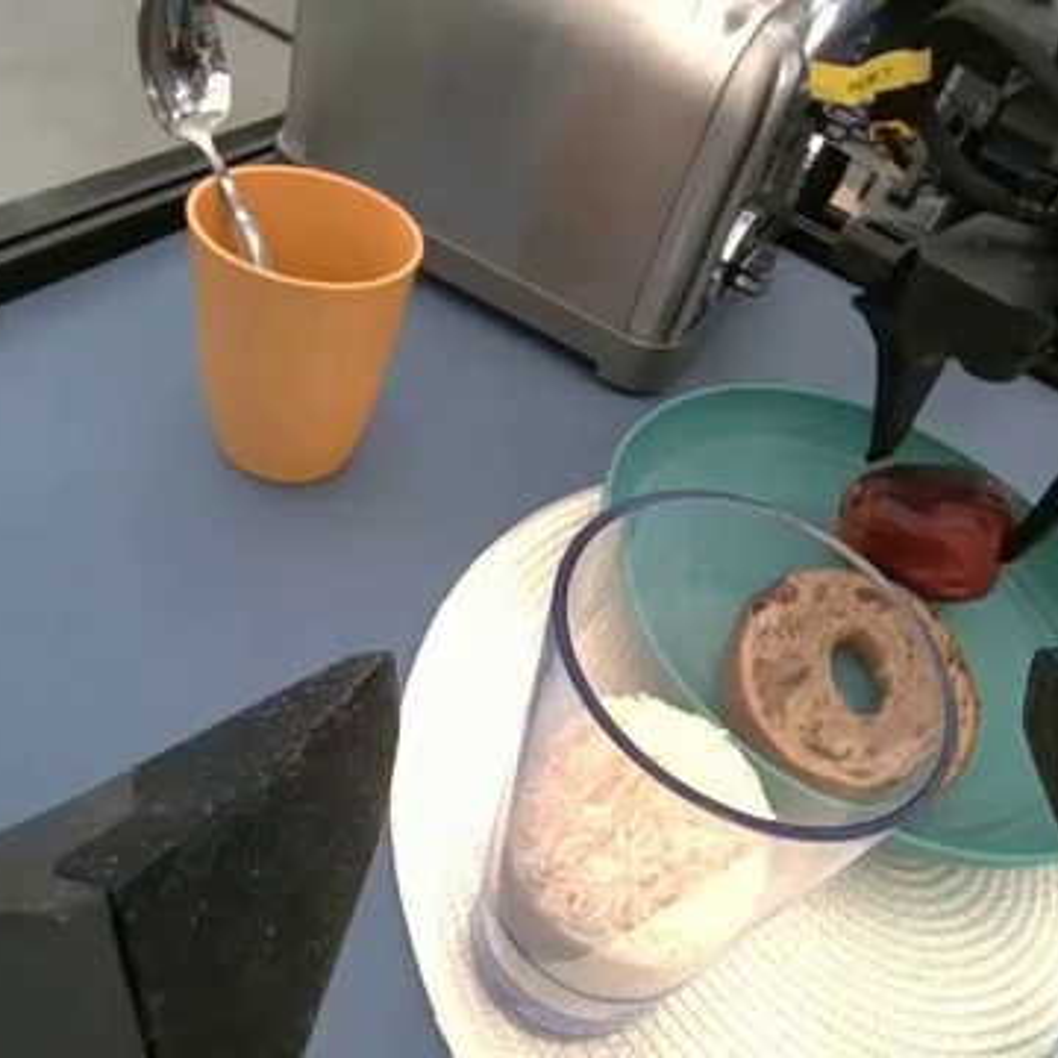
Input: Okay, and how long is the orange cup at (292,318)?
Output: I make the orange cup at (292,318) about 12.0 cm.
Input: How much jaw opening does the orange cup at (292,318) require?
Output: Something like 7.2 cm.
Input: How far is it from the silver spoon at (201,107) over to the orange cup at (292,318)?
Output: Around 7.8 cm.
